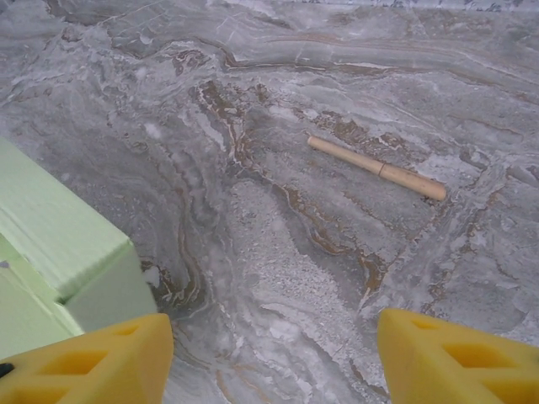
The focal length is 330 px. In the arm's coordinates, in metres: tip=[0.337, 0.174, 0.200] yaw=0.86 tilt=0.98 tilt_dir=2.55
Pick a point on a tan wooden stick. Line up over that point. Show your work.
Tan wooden stick: pixel (402, 177)
Going straight down, the gripper lands at: (315, 366)
Error right in the picture: about 0.092 m
Error up in the picture: about 0.151 m
Picture right, in the arm's axes = (cos(yaw), sin(yaw)) = (cos(0.86), sin(0.86)) = (0.652, 0.758)
Picture up, in the arm's axes = (-sin(yaw), cos(yaw)) = (-0.758, 0.652)
Move = error right * picture right + error up * picture up = 0.092 * (0.652, 0.758) + 0.151 * (-0.758, 0.652) = (-0.054, 0.168) m
Goal = tip + move = (0.337, 0.174) + (-0.054, 0.168) = (0.283, 0.342) m
Distance to move = sqrt((-0.054)^2 + 0.168^2) = 0.176 m
Lined up before moving (within 0.02 m)? 0.176 >= 0.02, so no
